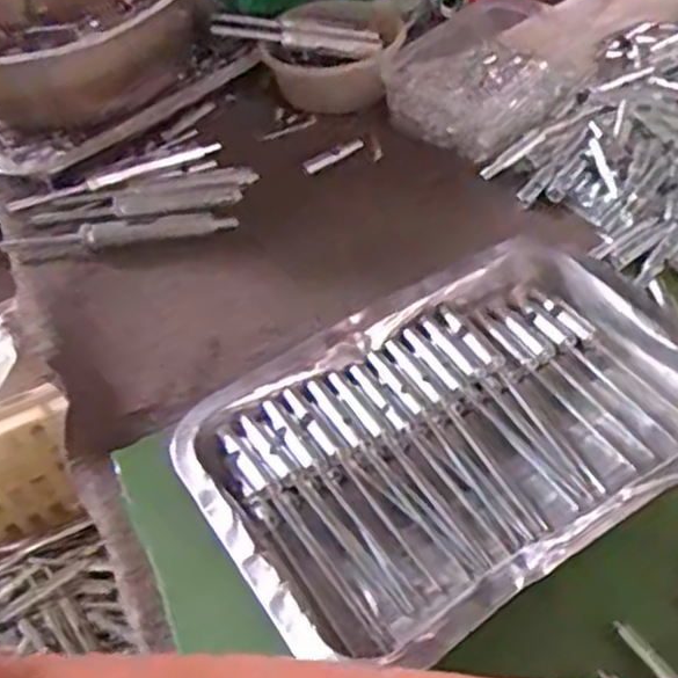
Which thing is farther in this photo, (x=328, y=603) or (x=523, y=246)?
(x=523, y=246)

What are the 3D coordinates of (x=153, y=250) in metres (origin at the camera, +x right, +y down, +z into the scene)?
(-0.126, -0.060, 0.577)

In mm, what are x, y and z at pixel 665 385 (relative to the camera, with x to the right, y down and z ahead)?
(171, 24, 425)

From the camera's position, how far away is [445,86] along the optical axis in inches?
25.73

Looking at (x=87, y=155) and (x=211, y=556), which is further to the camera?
(x=87, y=155)

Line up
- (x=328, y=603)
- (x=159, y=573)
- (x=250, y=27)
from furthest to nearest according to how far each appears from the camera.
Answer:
(x=250, y=27) > (x=159, y=573) > (x=328, y=603)

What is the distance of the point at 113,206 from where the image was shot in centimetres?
59.9

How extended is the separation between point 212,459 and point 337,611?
0.112 metres

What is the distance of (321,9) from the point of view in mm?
705

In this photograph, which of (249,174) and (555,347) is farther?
(249,174)

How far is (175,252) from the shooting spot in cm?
57.5

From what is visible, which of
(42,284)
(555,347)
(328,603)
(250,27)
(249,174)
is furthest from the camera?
(250,27)

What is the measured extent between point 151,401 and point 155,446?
38mm

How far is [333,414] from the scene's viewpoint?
426 millimetres

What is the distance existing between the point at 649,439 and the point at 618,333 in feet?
0.215

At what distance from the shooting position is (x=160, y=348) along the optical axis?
0.512 m

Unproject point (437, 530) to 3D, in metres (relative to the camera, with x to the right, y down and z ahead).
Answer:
(0.047, 0.091, 0.394)

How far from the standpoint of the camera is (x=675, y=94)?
0.598 meters

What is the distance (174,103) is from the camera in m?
0.668

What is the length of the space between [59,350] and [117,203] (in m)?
0.149

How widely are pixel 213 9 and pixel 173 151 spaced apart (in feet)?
0.422

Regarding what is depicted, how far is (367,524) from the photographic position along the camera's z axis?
0.398 metres

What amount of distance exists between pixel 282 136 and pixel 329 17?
4.72 inches
